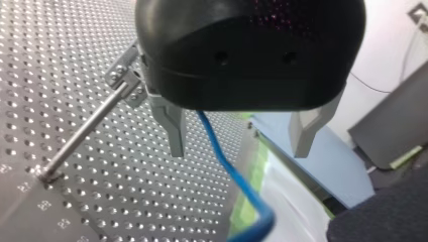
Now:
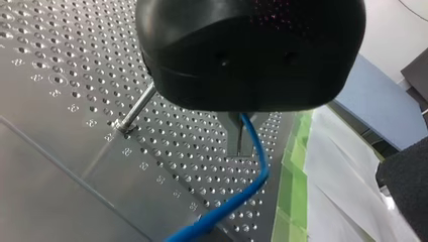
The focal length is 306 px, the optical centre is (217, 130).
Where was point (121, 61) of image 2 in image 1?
[58, 99]
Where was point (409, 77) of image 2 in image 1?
[355, 136]
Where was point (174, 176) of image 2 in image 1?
[100, 237]
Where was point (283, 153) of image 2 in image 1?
[232, 209]
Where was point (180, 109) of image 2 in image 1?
[120, 156]
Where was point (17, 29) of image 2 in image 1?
out of view
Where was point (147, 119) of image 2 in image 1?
[78, 166]
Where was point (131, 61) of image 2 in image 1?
[70, 100]
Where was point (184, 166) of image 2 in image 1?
[115, 225]
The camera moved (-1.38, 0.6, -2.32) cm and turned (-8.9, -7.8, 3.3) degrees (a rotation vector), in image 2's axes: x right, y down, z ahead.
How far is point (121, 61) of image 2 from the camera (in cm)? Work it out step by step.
In image 1: (58, 99)
Lens distortion: small
Corrected for the turn = (58, 99) rotated by (8.9, 7.8, -3.3) degrees = (102, 61)
Shift in x = 102 - 121 = -19 px
Pixels from centre = 102 - 217 = -115 px
Depth = (focal length * move right - pixels from centre * move ahead) / shift = (306 * (-1.38) - (-115) * (-2.32)) / (-19) = (-422.28 - 266.8) / (-19) = -689.08 / (-19) = 36.3 cm
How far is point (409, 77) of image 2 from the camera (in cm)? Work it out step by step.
In image 1: (355, 136)
Lens distortion: small
Corrected for the turn = (355, 136) rotated by (8.9, 7.8, -3.3) degrees = (410, 77)
Shift in x = 410 - 409 = 1 px, too small to triangulate
Depth by eye ≈ 133.6 cm
